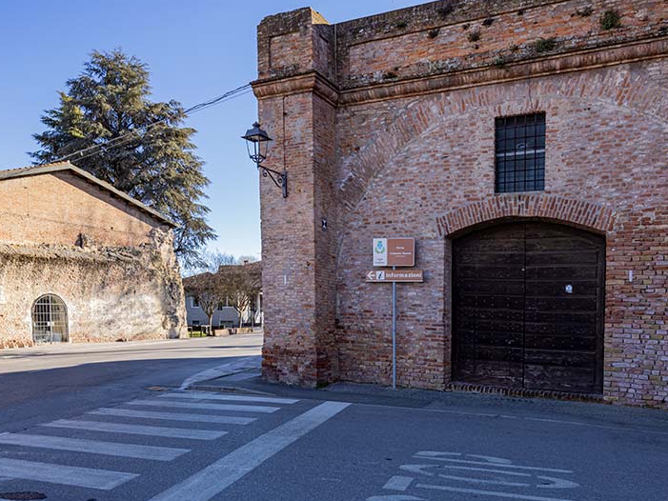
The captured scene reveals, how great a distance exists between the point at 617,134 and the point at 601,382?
13.5 feet

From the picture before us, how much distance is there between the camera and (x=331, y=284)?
10.8 metres

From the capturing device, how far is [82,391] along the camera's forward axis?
9852 millimetres

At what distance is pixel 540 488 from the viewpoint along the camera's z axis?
16.4 ft

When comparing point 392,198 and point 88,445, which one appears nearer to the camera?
point 88,445

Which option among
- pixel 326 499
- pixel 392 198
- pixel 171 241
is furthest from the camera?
pixel 171 241

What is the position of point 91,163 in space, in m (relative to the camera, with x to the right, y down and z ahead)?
(-14.28, -5.09, 30.58)

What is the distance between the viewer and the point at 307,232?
1034 centimetres

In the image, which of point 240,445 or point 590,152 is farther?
point 590,152

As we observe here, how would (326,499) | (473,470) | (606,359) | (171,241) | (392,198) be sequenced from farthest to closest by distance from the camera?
(171,241) → (392,198) → (606,359) → (473,470) → (326,499)

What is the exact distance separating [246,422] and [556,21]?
8.37m

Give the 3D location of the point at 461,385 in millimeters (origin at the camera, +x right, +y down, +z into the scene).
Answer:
(2395, 2554, 10024)

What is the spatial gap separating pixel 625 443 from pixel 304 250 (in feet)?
20.0

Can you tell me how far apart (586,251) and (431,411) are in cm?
392

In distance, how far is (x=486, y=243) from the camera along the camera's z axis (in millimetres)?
10140

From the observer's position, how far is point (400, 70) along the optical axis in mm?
10558

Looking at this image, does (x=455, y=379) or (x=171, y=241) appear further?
(x=171, y=241)

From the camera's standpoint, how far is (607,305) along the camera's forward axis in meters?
8.87

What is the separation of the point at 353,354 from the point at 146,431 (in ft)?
15.8

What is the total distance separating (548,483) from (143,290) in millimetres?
24855

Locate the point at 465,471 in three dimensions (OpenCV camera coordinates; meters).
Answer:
(1.34, 2.28, 5.42)

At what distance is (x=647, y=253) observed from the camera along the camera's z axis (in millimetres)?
8650

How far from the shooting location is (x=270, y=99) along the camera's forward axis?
35.8ft
